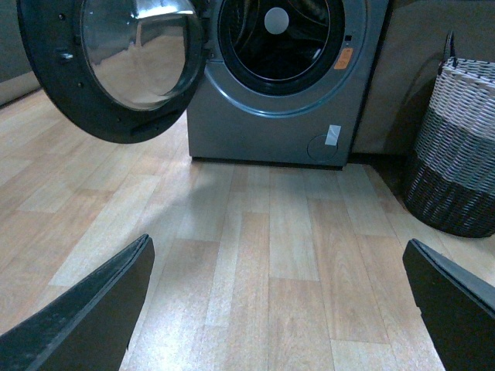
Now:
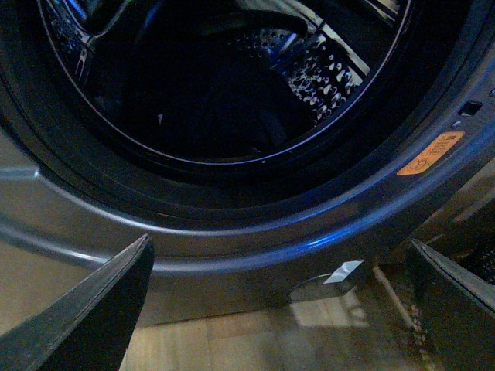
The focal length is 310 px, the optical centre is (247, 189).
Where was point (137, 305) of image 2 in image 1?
on the gripper
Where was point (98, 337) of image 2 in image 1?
on the gripper
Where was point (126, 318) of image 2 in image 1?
on the gripper
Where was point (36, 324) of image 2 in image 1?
on the gripper
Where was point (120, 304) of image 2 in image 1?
on the gripper
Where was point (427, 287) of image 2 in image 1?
on the gripper
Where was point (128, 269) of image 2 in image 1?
on the gripper
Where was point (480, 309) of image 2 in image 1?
on the gripper
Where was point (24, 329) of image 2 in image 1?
on the gripper
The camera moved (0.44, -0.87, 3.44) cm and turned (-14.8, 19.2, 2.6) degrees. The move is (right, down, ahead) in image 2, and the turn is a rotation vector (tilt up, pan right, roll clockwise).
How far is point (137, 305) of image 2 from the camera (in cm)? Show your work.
Same point in image 1: it moves with the camera, so can't triangulate
Depth by eye ~ 9.1 cm
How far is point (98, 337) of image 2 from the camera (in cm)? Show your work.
Same point in image 1: it moves with the camera, so can't triangulate
Depth by eye ~ 7.1 cm
